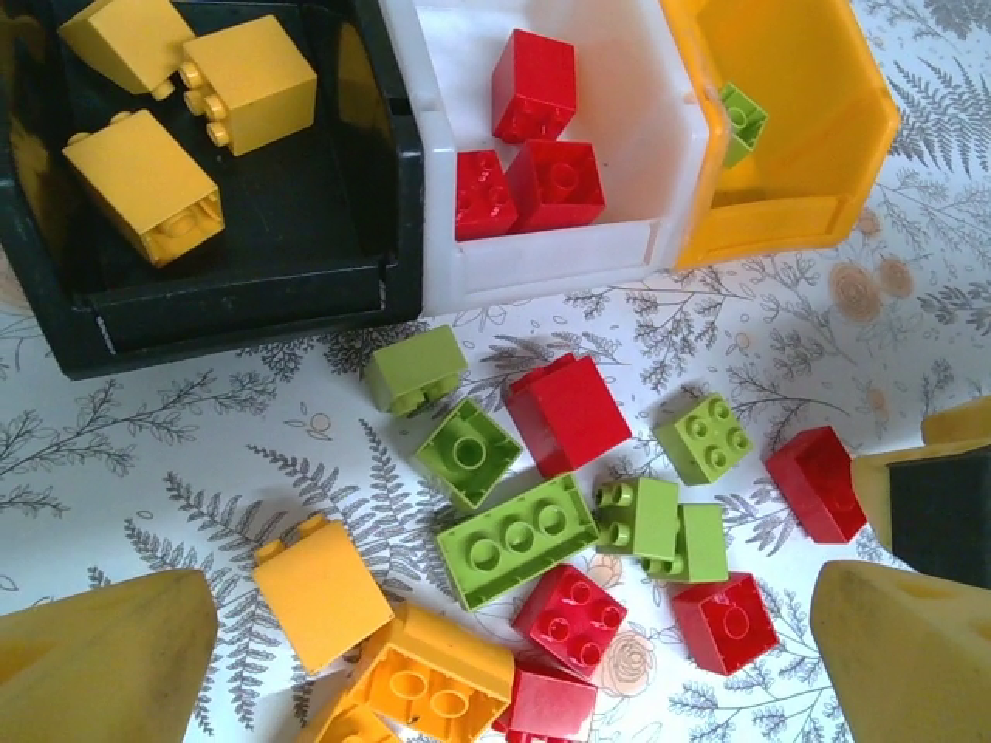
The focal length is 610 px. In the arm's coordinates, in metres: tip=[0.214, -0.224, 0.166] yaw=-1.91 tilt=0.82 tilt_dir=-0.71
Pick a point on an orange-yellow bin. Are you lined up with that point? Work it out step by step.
Orange-yellow bin: pixel (796, 54)
Spot straight below the gripper: (382, 576)
Gap right in the picture: about 0.203 m
Gap up in the picture: about 0.260 m
Picture right, in the arm's axes = (cos(yaw), sin(yaw)) = (cos(-1.91), sin(-1.91)) = (-0.333, -0.943)
Picture up, in the arm's axes = (-sin(yaw), cos(yaw)) = (0.943, -0.333)
Move = gap right * picture right + gap up * picture up = 0.203 * (-0.333, -0.943) + 0.260 * (0.943, -0.333) = (0.178, -0.278) m
New position = tip + move = (0.214, -0.224) + (0.178, -0.278) = (0.392, -0.502) m
Length of the move = sqrt(0.178^2 + (-0.278)^2) = 0.330 m
Lined up (within 0.02 m)? 0.330 >= 0.02, so no
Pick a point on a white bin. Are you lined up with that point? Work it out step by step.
White bin: pixel (641, 116)
Spot straight below the gripper: (382, 576)
Gap right in the picture: about 0.098 m
Gap up in the picture: about 0.188 m
Picture right, in the arm's axes = (cos(yaw), sin(yaw)) = (cos(-1.91), sin(-1.91)) = (-0.333, -0.943)
Picture up, in the arm's axes = (-sin(yaw), cos(yaw)) = (0.943, -0.333)
Move = gap right * picture right + gap up * picture up = 0.098 * (-0.333, -0.943) + 0.188 * (0.943, -0.333) = (0.145, -0.155) m
New position = tip + move = (0.214, -0.224) + (0.145, -0.155) = (0.359, -0.379) m
Length of the move = sqrt(0.145^2 + (-0.155)^2) = 0.212 m
Lined up (within 0.02 m)? 0.212 >= 0.02, so no
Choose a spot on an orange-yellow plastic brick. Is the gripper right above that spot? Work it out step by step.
Orange-yellow plastic brick: pixel (318, 587)
Spot straight below the gripper: (382, 576)
Gap right in the picture: about -0.021 m
Gap up in the picture: about -0.003 m
Picture right, in the arm's axes = (cos(yaw), sin(yaw)) = (cos(-1.91), sin(-1.91)) = (-0.333, -0.943)
Picture up, in the arm's axes = (-sin(yaw), cos(yaw)) = (0.943, -0.333)
Move = gap right * picture right + gap up * picture up = -0.021 * (-0.333, -0.943) + (-0.003) * (0.943, -0.333) = (0.004, 0.021) m
New position = tip + move = (0.214, -0.224) + (0.004, 0.021) = (0.218, -0.203) m
Length of the move = sqrt(0.004^2 + 0.021^2) = 0.021 m
Lined up (within 0.02 m)? 0.021 >= 0.02, so no
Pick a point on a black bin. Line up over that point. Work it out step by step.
Black bin: pixel (129, 313)
Spot straight below the gripper: (382, 576)
Gap right in the picture: about -0.086 m
Gap up in the picture: about 0.080 m
Picture right, in the arm's axes = (cos(yaw), sin(yaw)) = (cos(-1.91), sin(-1.91)) = (-0.333, -0.943)
Picture up, in the arm's axes = (-sin(yaw), cos(yaw)) = (0.943, -0.333)
Move = gap right * picture right + gap up * picture up = -0.086 * (-0.333, -0.943) + 0.080 * (0.943, -0.333) = (0.104, 0.054) m
New position = tip + move = (0.214, -0.224) + (0.104, 0.054) = (0.318, -0.170) m
Length of the move = sqrt(0.104^2 + 0.054^2) = 0.117 m
Already lined up (within 0.02 m)? 0.117 >= 0.02, so no
